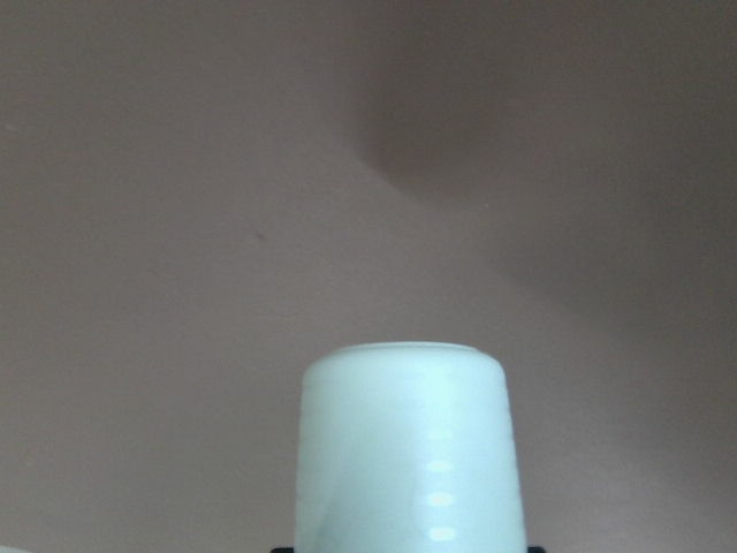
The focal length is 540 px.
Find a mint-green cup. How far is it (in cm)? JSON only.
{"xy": [408, 469], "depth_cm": 10.5}
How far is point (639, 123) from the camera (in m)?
0.143
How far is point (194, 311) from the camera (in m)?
0.229
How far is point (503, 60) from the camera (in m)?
0.130
